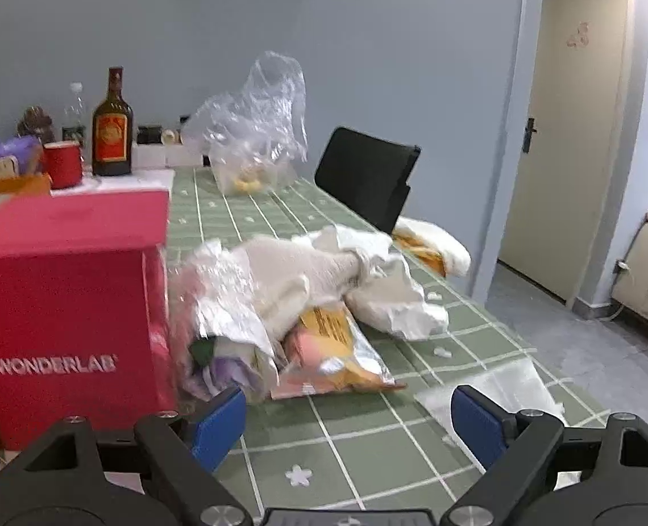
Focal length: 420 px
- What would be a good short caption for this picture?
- Gripper facing a cluttered table
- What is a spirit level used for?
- It is used to check whether a surface is perfectly horizontal or vertical.
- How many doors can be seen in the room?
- One
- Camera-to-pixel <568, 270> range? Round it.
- 224cm
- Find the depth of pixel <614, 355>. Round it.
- 172cm
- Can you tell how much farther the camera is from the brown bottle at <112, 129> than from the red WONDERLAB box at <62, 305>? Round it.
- 65cm
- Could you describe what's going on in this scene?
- A gripper with blue pads reaches toward a table covered with a green and white checked cloth. Crumpled wrappers, a colourful snack packet, a red box, bottles and a clear plastic bag are spread over it. Behind the table are a black chair, a plain wall and a closed door.
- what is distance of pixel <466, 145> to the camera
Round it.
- 133cm
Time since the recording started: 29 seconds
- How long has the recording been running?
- 29 seconds
